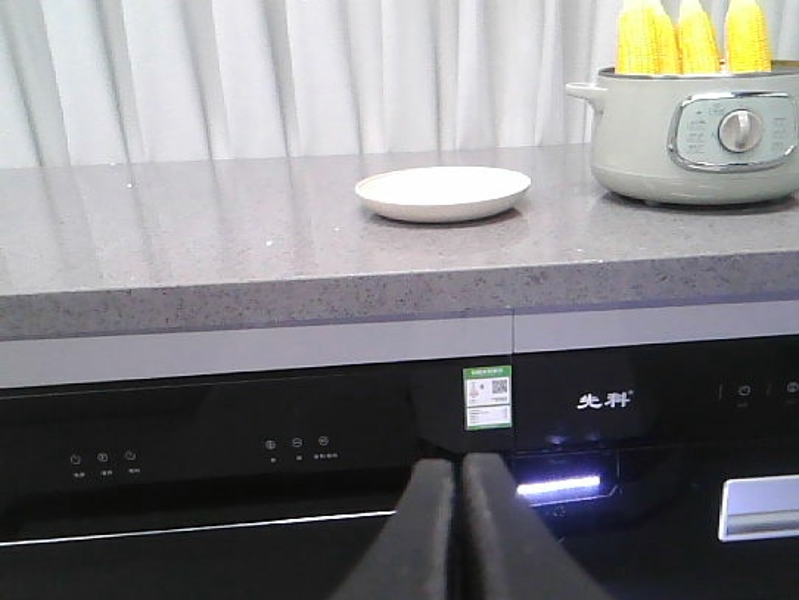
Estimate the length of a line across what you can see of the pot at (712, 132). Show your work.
Real span ≈ 12.3 cm
Edges: (710, 75), (715, 203)
Apparent span = √((715 - 710)² + (203 - 75)²) = 128 px
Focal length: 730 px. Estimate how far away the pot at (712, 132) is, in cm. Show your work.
Depth = focal length × real span / apparent span = 730 × 12.3 / 128 = 70.1 cm
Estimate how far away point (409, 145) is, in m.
1.199
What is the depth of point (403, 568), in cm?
8.3
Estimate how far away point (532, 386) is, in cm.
67.9
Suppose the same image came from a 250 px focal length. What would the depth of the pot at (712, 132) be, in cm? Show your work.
Depth = focal length × real span / apparent span = 250 × 12.3 / 128 = 24.0 cm
